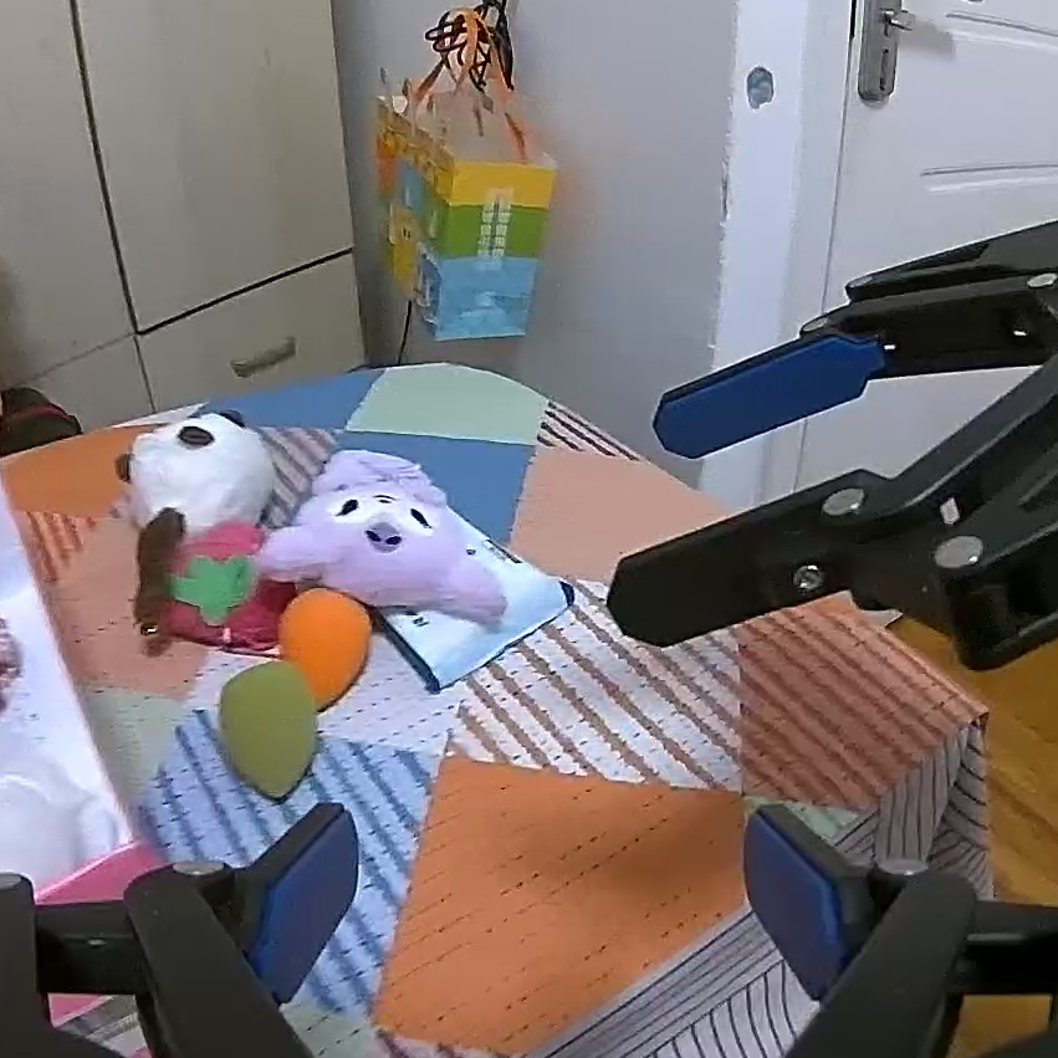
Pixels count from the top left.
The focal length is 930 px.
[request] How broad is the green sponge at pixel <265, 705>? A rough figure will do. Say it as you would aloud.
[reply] four centimetres
